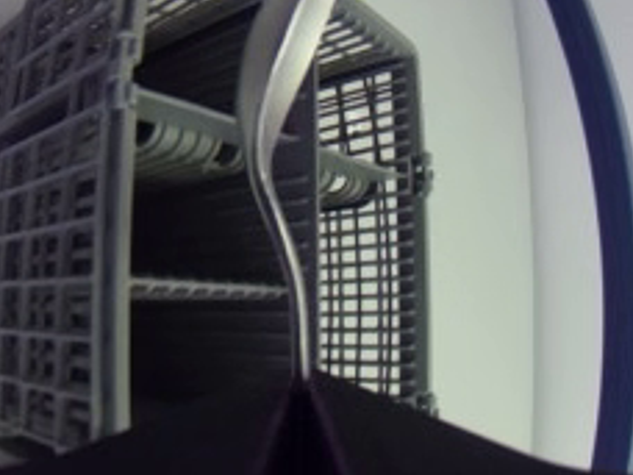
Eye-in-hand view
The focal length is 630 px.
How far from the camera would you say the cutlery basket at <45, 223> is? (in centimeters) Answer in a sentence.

The cutlery basket at <45, 223> sits 17.1 cm from the camera.

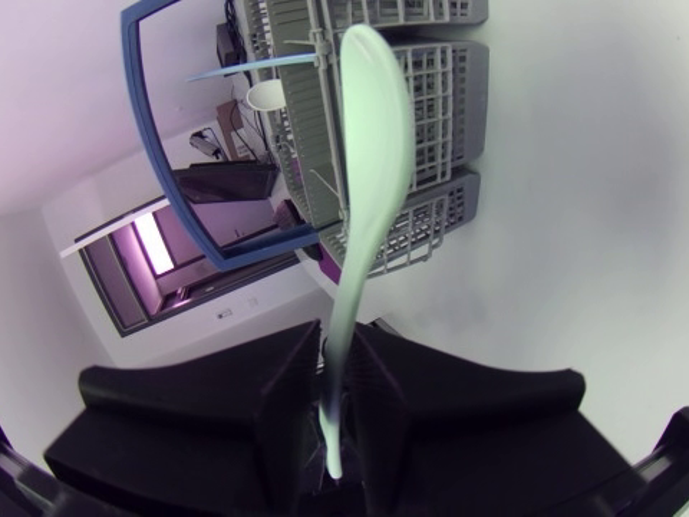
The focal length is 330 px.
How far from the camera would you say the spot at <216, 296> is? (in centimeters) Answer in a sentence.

The spot at <216, 296> sits 274.1 cm from the camera.

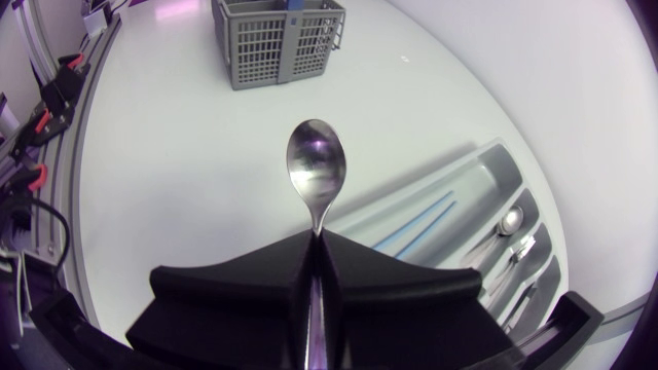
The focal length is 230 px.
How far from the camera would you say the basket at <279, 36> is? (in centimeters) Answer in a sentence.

The basket at <279, 36> sits 24.9 cm from the camera.

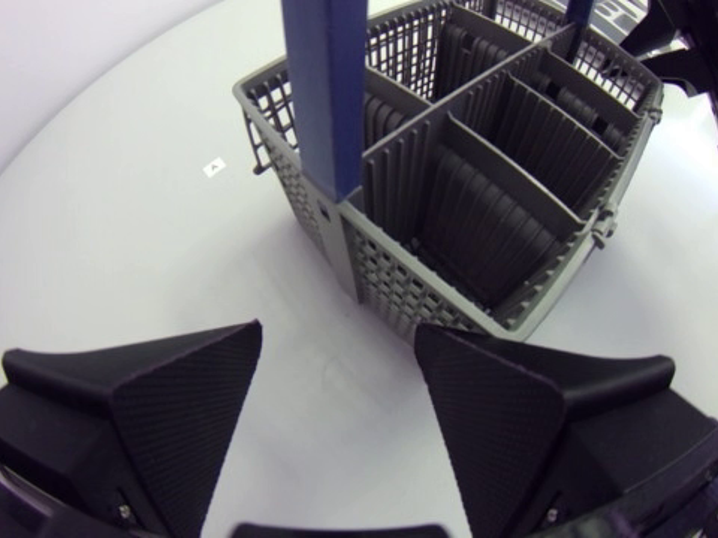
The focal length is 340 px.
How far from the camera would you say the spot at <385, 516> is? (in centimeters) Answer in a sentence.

The spot at <385, 516> sits 16.1 cm from the camera.

